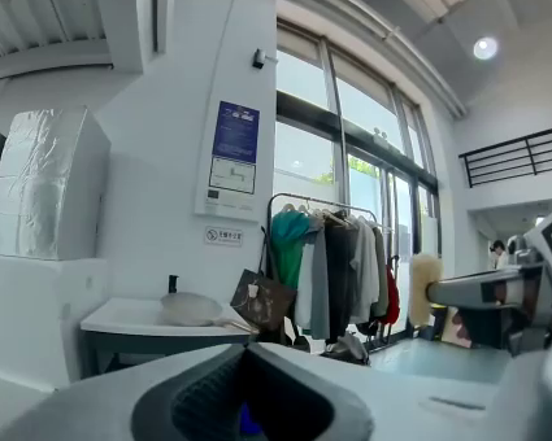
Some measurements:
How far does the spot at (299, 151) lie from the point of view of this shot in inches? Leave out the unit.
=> 80.5
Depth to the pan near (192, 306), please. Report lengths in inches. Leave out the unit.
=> 33.0
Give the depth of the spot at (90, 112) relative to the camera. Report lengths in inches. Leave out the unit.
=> 24.2
